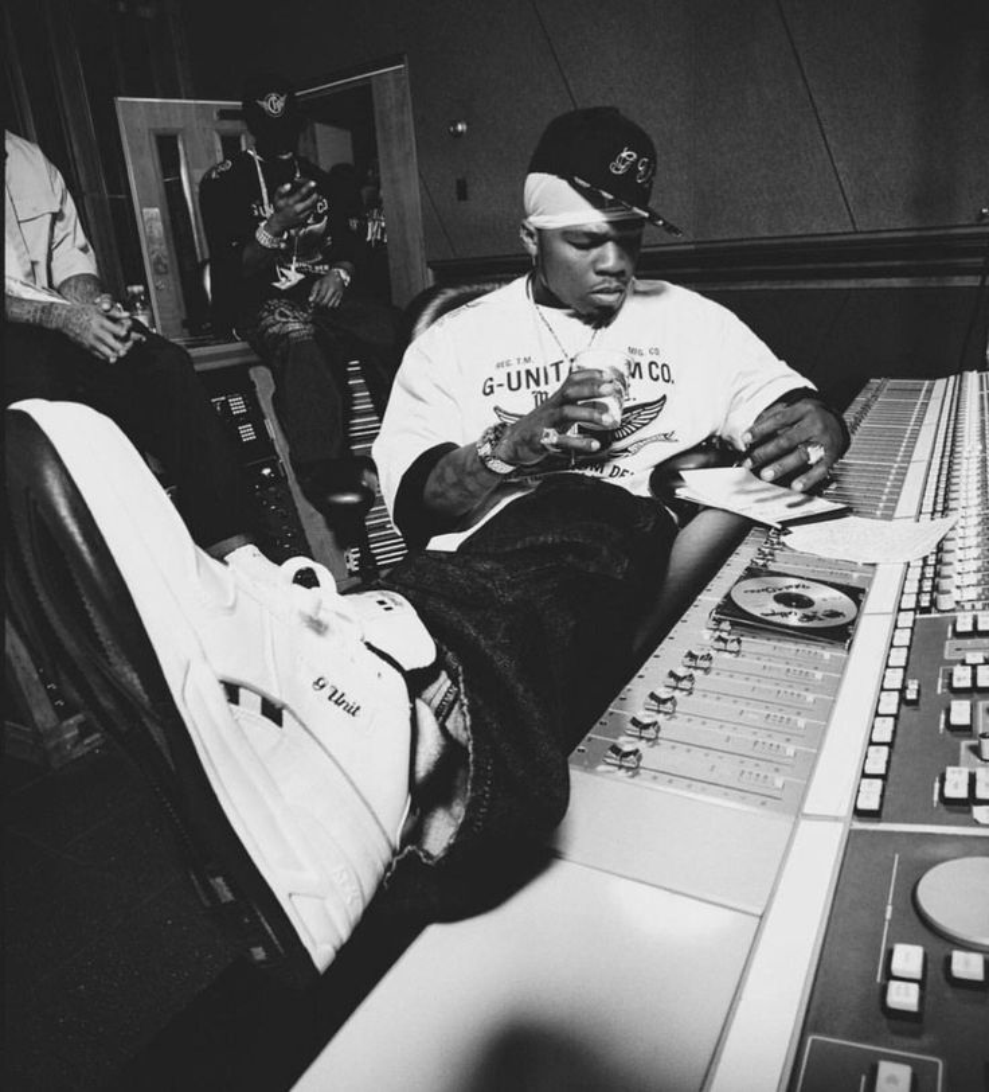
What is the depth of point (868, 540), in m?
1.028
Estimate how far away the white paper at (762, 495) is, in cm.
125.5
